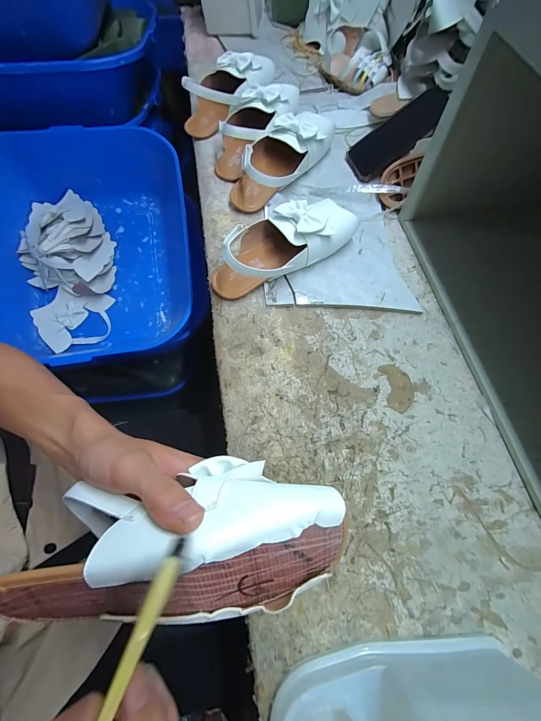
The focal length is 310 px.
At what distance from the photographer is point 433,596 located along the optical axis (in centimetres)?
28.6

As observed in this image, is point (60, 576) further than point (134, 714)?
Yes

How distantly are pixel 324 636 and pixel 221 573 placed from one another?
0.562 feet

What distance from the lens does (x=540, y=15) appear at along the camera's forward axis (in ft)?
0.83

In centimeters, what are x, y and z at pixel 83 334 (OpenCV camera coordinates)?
(-48.2, -6.7, 78.8)

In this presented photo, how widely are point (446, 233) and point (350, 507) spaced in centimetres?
40.9

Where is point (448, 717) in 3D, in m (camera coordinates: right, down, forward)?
(0.109, 0.218, 0.186)

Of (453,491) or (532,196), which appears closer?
(453,491)

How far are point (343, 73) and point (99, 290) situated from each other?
0.71 metres

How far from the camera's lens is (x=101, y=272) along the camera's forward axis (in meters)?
0.80

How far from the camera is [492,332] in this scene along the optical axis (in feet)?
1.50

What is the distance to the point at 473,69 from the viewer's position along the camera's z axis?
0.956 ft

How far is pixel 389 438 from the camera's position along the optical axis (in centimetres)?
34.5

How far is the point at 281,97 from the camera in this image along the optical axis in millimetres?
483

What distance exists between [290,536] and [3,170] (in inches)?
41.56

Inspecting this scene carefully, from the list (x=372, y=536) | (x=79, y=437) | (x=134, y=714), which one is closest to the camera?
(x=134, y=714)

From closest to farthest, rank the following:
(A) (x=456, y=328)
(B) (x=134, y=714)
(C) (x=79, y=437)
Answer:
(B) (x=134, y=714) → (C) (x=79, y=437) → (A) (x=456, y=328)

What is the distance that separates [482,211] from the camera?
17.03 inches

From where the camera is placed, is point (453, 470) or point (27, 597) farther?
point (453, 470)

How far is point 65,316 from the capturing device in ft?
2.59

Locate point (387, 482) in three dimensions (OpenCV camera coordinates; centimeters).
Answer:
(12.5, 13.1, 32.7)

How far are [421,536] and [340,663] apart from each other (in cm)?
13.0

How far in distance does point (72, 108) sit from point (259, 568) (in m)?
1.05
